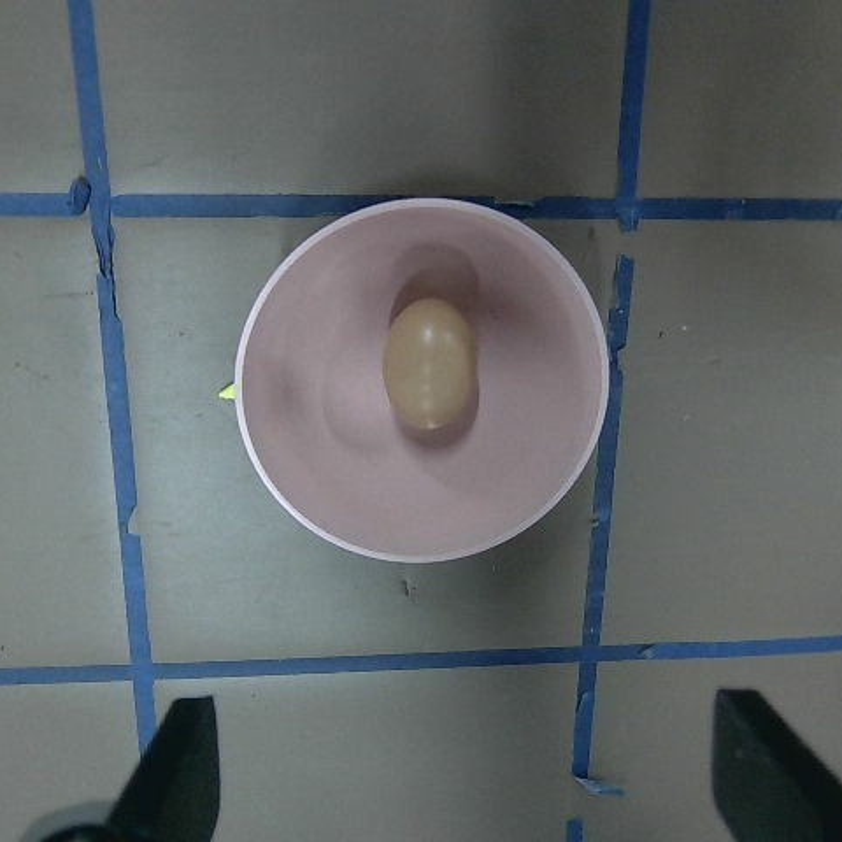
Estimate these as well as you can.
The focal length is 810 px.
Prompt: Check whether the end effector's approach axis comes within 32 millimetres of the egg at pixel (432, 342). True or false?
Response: False

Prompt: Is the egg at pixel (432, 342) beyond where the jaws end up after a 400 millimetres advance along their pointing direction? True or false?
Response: False

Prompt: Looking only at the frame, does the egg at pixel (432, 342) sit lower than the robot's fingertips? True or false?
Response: False

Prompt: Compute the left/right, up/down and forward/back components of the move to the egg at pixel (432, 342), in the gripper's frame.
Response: 2 millimetres right / 70 millimetres up / 201 millimetres forward

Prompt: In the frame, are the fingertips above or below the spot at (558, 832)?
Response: Above

